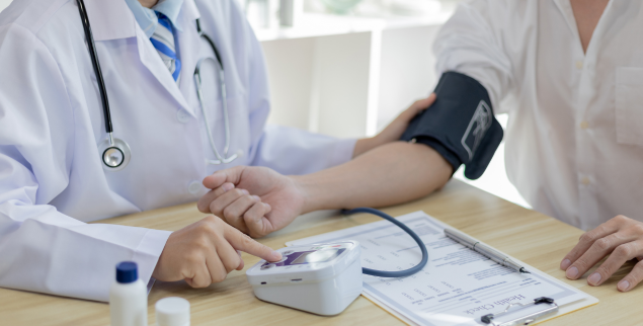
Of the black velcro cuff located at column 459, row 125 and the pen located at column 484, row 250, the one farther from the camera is the black velcro cuff.
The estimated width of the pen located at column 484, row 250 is 12 millimeters.
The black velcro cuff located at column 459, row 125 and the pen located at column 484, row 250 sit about 270 millimeters from each other.
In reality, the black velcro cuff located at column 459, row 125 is 140 millimeters wide.
